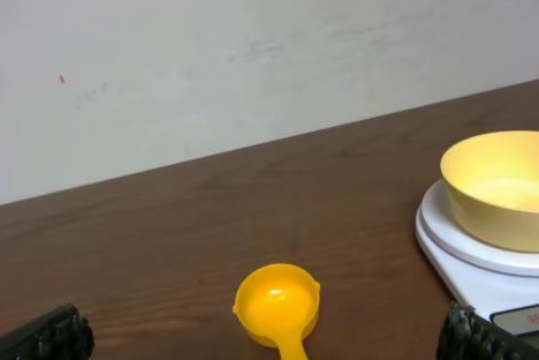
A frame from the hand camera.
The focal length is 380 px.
Forward distance along the approach axis, fingertips to the yellow scoop at (279, 305) (inches)? Round it. Reply in plain English.
=> About 7 inches along the axis.
